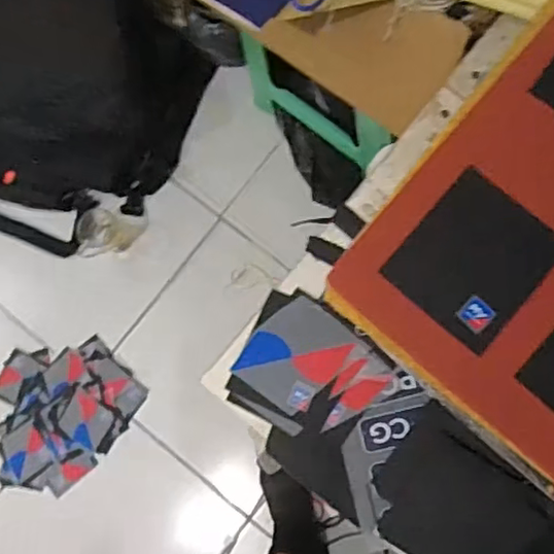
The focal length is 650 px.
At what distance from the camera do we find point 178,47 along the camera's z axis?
1.32m

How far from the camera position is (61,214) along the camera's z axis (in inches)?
52.08

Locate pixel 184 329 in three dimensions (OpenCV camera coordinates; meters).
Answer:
(-0.172, 0.100, 1.265)

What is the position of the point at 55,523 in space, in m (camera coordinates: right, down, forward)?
(-0.402, 0.454, 1.241)

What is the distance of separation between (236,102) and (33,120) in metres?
0.40

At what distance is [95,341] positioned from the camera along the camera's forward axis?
127.5cm

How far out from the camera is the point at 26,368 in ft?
4.27

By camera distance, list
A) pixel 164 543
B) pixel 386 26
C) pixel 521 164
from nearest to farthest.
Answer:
pixel 521 164, pixel 386 26, pixel 164 543

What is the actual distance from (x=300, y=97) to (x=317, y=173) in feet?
0.45

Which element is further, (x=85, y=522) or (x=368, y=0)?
(x=85, y=522)

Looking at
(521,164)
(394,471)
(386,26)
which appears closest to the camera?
(521,164)

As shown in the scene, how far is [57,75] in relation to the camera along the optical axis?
133.5 centimetres

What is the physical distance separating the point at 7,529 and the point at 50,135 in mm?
745

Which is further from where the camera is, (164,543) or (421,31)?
(164,543)

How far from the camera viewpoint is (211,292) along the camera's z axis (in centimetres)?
126.0

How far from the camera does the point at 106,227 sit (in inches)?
50.44

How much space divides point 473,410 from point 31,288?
107.5 cm

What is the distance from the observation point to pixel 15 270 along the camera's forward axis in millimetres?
1319

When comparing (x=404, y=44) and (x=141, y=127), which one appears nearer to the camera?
(x=404, y=44)

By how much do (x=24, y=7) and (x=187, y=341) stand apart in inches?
28.00

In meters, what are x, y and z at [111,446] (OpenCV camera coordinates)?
(-0.303, 0.316, 1.248)

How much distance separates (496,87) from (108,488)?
1057 millimetres

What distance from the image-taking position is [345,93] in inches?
27.34
